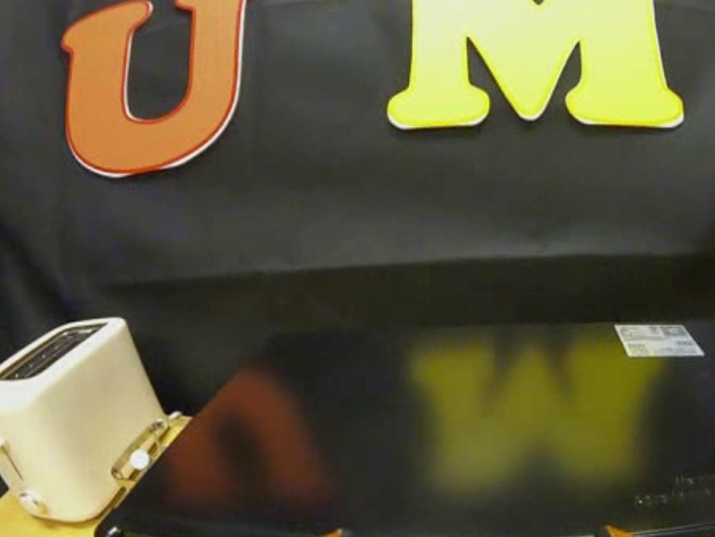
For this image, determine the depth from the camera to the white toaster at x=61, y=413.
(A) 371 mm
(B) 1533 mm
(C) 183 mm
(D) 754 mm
(A)
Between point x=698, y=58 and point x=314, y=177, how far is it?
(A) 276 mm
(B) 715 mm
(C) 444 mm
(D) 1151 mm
(C)
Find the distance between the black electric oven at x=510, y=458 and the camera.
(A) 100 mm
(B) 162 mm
(B)
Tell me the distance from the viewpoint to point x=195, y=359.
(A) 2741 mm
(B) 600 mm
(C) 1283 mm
(B)
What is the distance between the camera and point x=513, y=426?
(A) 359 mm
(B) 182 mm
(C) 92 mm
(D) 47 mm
(B)
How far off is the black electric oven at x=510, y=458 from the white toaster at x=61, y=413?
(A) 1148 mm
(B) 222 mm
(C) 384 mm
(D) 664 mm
(C)
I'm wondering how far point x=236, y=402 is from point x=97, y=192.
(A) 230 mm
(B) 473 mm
(B)
